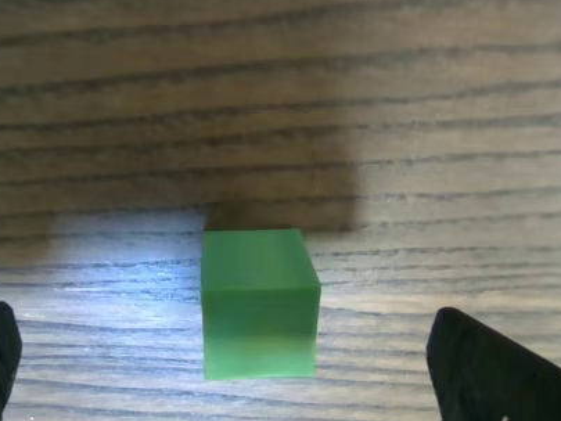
From where this photo was taken, how far away is the green cube near x=261, y=288? -> The green cube near x=261, y=288 appears at a camera distance of 98 mm.
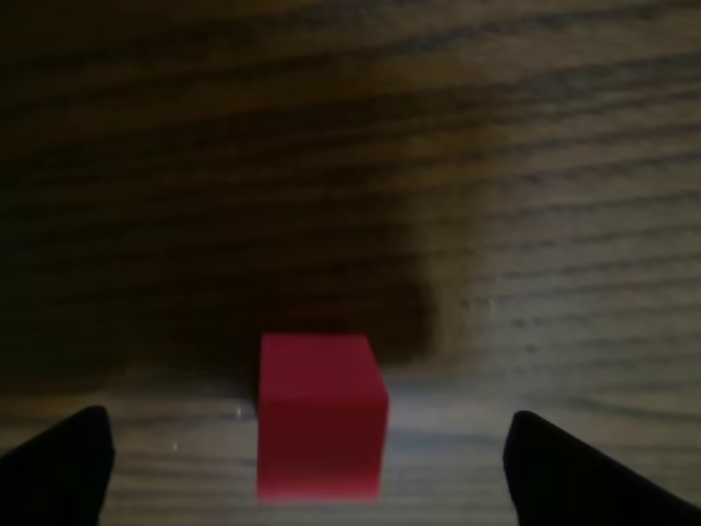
From where this photo was taken, how far away is the red cube near x=323, y=392? -> The red cube near x=323, y=392 appears at a camera distance of 93 mm.
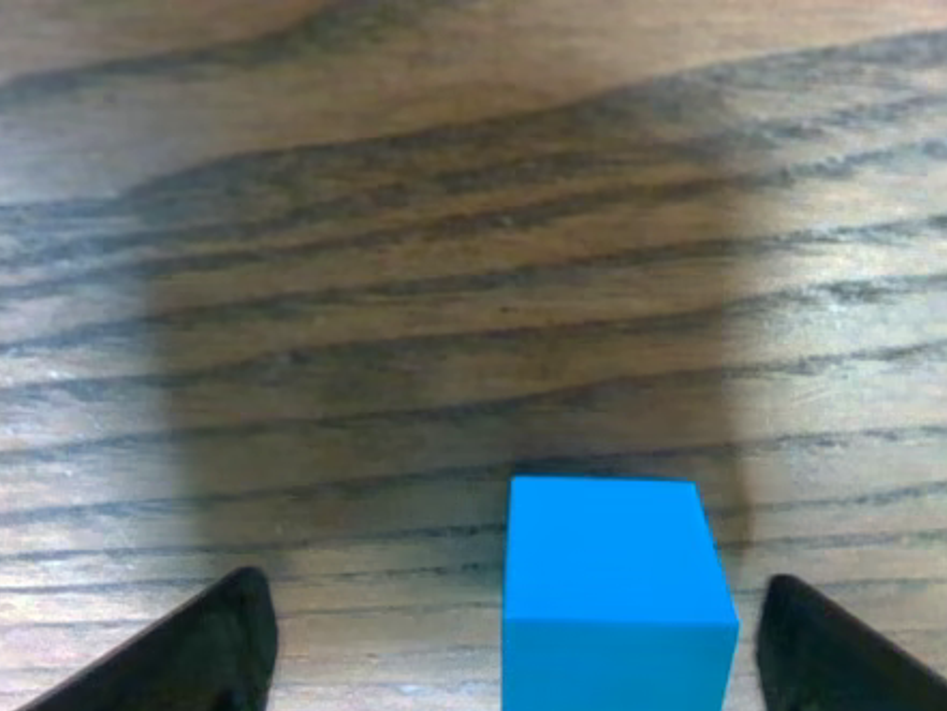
From where this photo was taken, how far away is the blue cube near x=617, y=615? -> The blue cube near x=617, y=615 appears at a camera distance of 72 mm.
